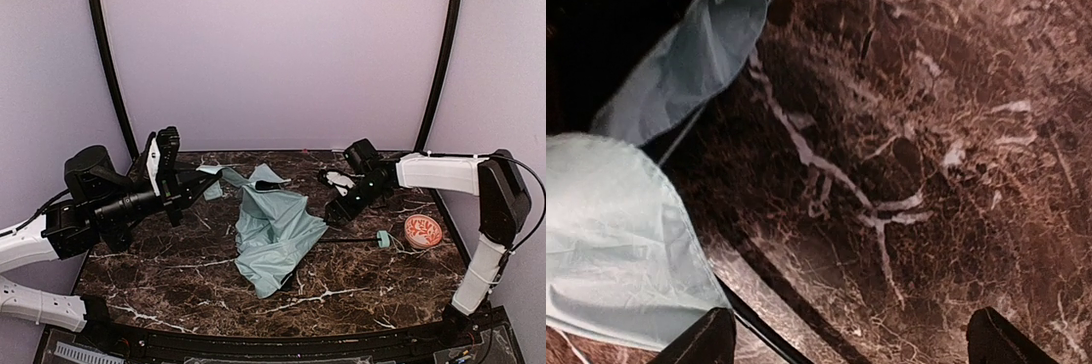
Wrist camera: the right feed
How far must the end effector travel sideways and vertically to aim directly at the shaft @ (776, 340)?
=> Left by 0.039 meters, down by 0.066 meters.
